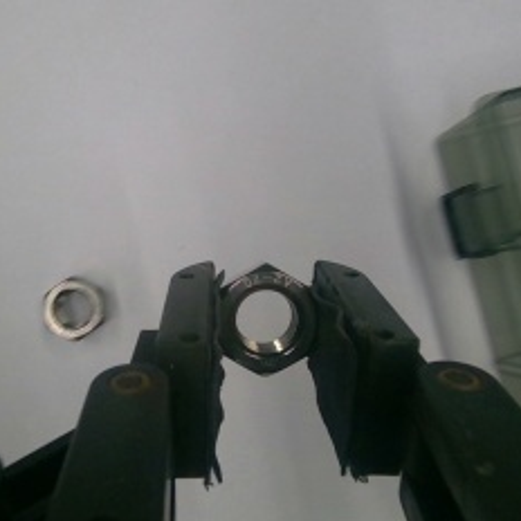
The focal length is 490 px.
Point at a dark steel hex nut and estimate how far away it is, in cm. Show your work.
Position in the image: (263, 355)
Edges: (265, 374), (270, 266)
Span in pixels = √((270 - 265)² + (374 - 266)²) = 108 px
Actual span ≈ 2.1 cm
Depth = focal length × actual span / span in pixels = 490 × 2.1 / 108 = 9.5 cm
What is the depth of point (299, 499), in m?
0.191
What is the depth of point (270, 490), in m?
0.190
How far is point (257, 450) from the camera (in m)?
0.191
